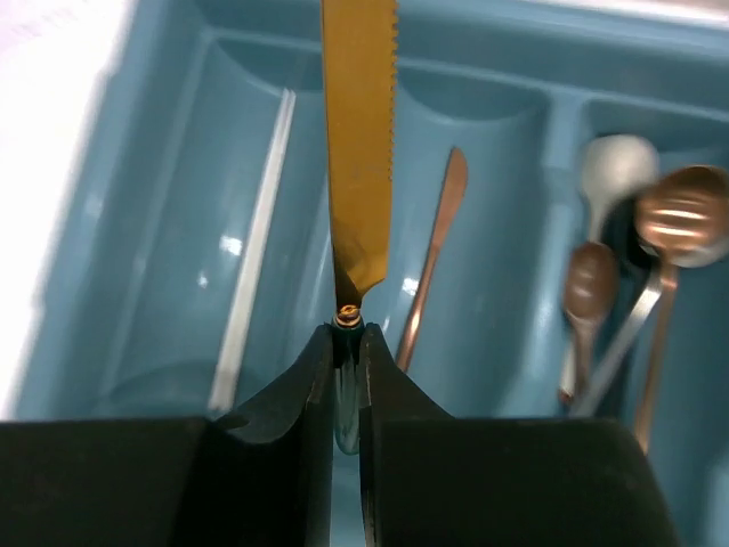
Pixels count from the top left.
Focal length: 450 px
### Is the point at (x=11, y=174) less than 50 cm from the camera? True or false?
true

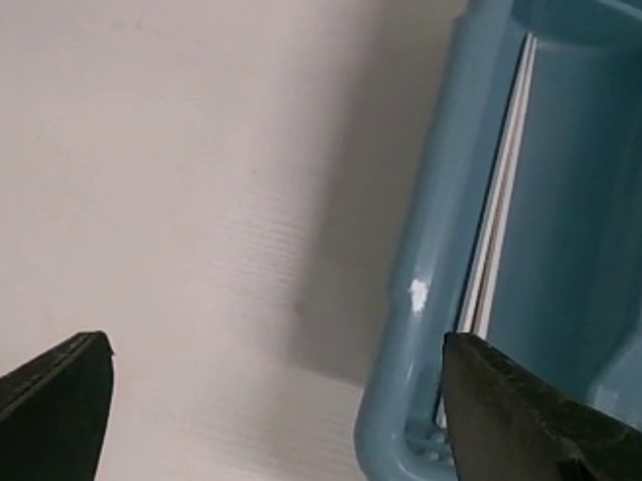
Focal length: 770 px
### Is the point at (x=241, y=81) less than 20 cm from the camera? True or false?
false

